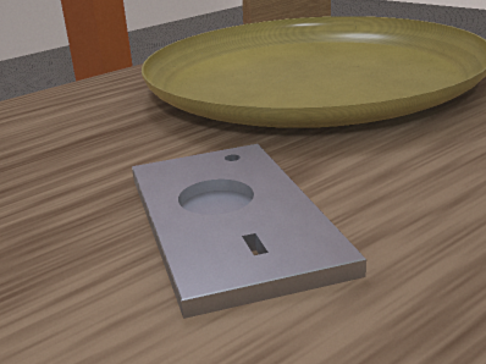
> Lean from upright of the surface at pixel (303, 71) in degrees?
90
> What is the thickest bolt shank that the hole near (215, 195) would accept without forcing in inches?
1.6
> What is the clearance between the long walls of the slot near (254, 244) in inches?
0.3
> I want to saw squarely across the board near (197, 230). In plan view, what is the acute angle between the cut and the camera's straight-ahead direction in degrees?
72
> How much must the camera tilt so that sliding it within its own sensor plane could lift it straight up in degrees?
26
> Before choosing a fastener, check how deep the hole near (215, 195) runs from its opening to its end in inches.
0.3
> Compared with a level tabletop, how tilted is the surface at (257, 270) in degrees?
0
